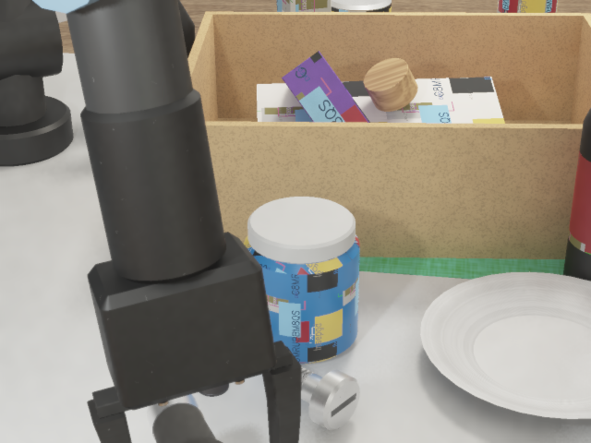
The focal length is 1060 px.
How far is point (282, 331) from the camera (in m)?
0.75
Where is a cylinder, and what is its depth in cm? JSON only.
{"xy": [391, 84], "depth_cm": 95.7}
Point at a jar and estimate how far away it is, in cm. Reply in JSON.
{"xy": [308, 273], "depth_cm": 72.3}
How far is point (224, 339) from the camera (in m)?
0.44
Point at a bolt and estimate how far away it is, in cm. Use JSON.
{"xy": [330, 397], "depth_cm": 68.0}
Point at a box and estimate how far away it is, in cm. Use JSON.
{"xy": [322, 92], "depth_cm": 90.3}
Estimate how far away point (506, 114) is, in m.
1.14
